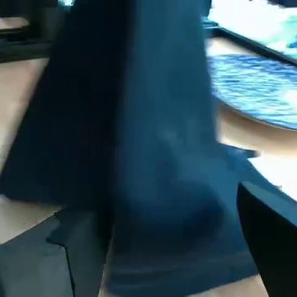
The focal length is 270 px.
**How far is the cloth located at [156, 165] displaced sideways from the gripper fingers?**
Left 1 cm

